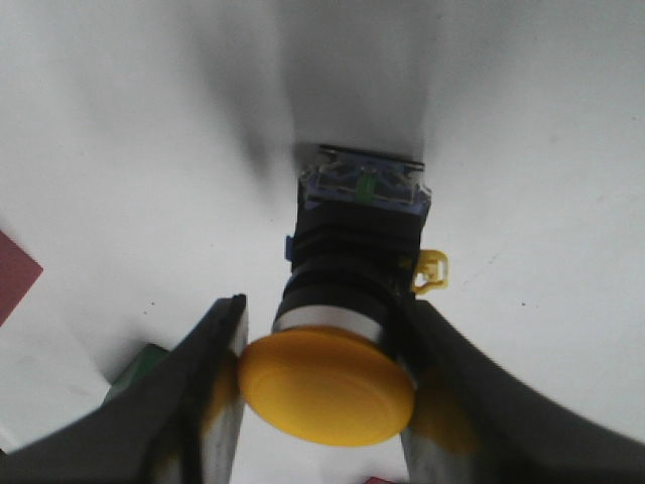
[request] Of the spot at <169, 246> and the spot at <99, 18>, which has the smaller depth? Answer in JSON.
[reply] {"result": "spot at <99, 18>"}
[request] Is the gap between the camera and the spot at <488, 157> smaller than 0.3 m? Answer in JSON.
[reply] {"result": true}
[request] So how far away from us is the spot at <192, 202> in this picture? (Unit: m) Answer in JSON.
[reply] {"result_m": 0.168}
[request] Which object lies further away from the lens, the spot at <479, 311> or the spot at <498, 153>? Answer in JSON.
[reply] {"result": "spot at <479, 311>"}
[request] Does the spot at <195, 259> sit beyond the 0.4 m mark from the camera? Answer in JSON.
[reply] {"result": false}
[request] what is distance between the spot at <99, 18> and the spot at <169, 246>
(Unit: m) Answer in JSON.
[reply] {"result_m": 0.081}
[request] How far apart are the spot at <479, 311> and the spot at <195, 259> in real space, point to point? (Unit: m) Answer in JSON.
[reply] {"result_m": 0.108}
